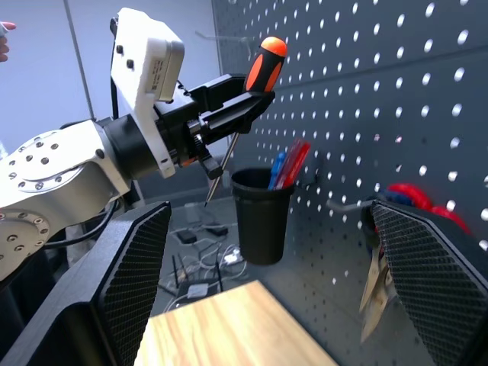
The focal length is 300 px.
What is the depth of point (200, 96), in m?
0.241
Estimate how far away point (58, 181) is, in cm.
19.1
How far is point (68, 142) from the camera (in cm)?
20.0
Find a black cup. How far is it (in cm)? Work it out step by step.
Pixel: (261, 207)
Edge pixels: (237, 216), (287, 216)
Span in the image = 287 − 237 = 50 px
Physical span ≈ 5.9 cm
Depth = focal length × physical span / span in the image = 300 × 5.9 / 50 = 35.4 cm
